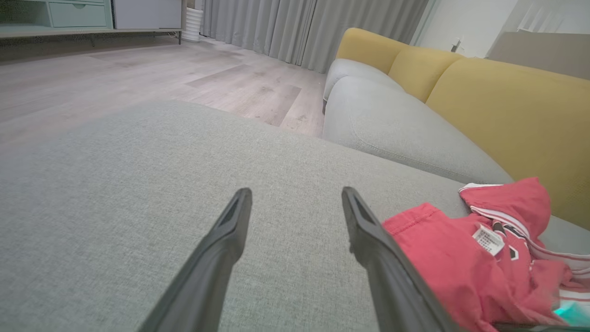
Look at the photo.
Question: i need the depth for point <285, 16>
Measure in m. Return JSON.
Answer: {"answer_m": 3.229}

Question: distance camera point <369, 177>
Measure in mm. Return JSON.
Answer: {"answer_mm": 341}

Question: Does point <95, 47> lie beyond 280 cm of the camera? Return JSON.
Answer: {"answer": false}

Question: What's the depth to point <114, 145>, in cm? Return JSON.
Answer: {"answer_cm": 27.2}

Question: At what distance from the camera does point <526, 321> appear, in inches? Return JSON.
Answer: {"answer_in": 6.1}

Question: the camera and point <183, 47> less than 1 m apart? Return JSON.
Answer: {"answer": false}

